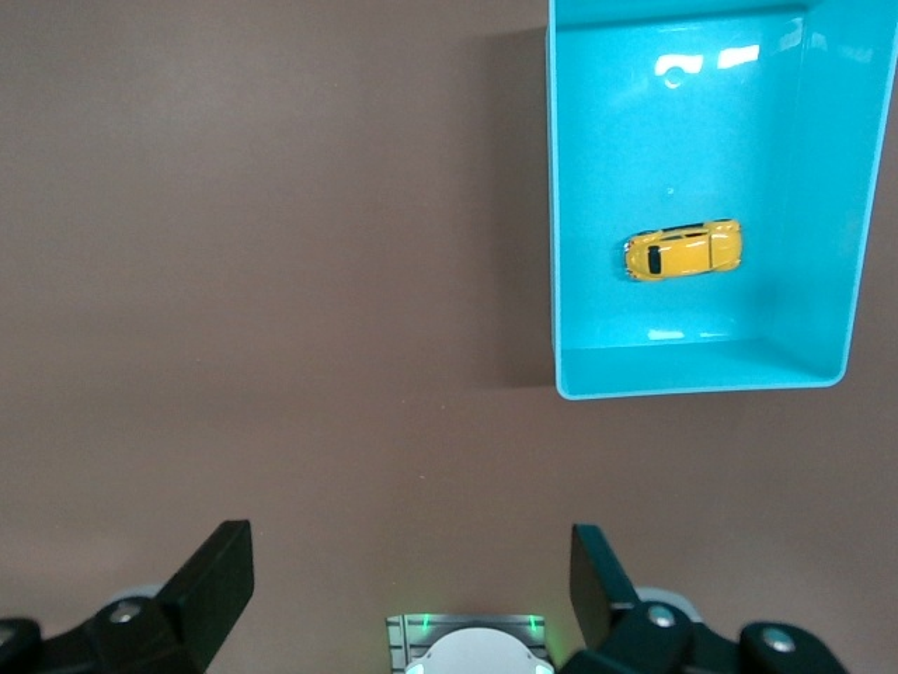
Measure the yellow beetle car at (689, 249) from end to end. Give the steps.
Physical size ≈ 10.4 cm
Opposite edges: (624, 258), (741, 242)
Size in the image = √((741 − 624)² + (258 − 242)²) = 118 px
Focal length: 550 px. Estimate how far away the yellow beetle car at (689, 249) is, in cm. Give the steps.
Distance from the camera = focal length × physical size ÷ size in the image = 550 × 10.4 ÷ 118 = 48.5 cm
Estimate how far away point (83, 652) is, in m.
0.098
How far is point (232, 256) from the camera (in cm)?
54.1
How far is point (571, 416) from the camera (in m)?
0.577
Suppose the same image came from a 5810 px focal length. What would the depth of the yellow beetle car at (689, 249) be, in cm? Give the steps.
Distance from the camera = focal length × physical size ÷ size in the image = 5810 × 10.4 ÷ 118 = 512.1 cm
